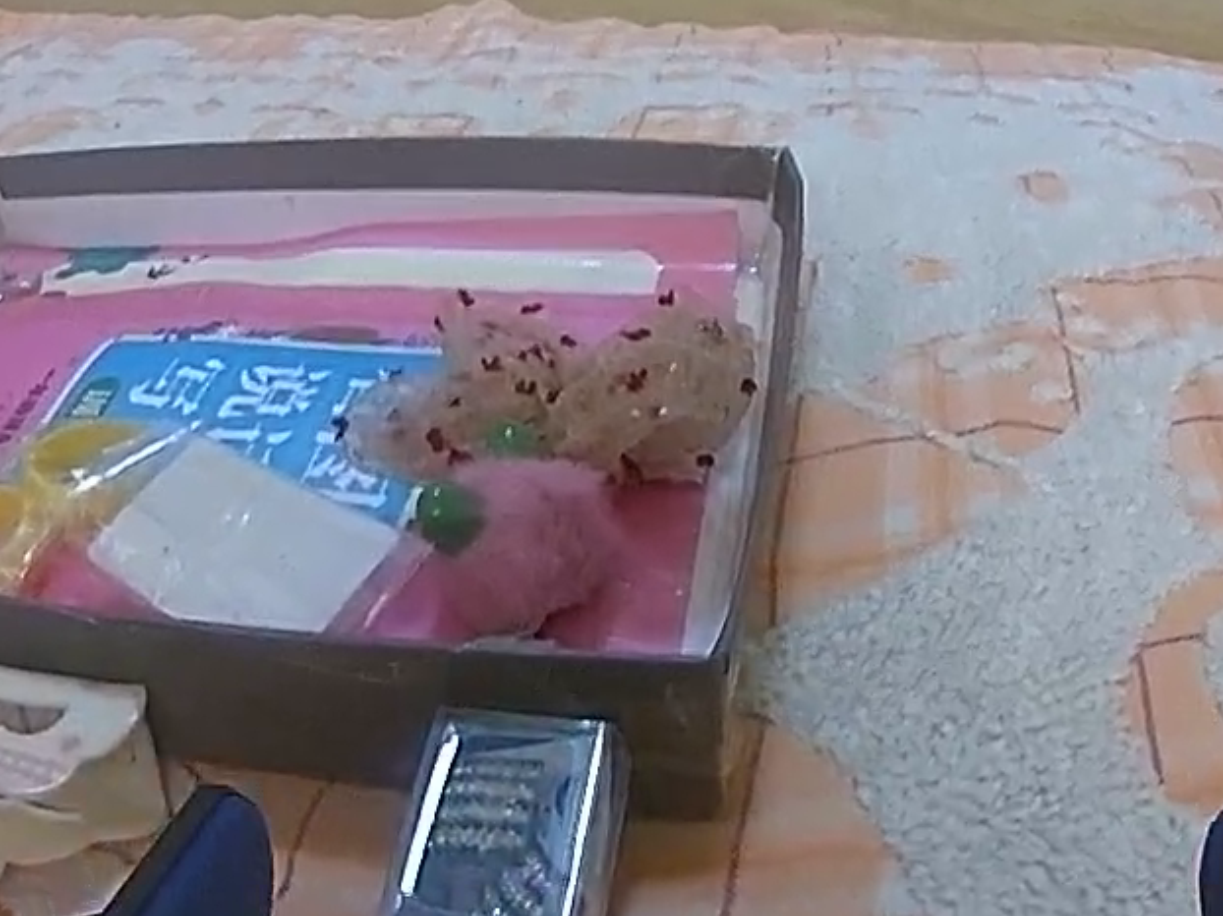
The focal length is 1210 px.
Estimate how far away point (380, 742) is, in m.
0.197
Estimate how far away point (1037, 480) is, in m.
0.278
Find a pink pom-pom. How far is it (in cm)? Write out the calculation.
Pixel: (524, 529)
Edges: (433, 571), (615, 509)
Apparent span = sqrt((615 - 433)^2 + (571 - 509)^2) = 192 px
Real span ≈ 3.7 cm
Depth = focal length * real span / apparent span = 1210 * 3.7 / 192 = 23.3 cm
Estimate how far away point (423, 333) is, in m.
0.339
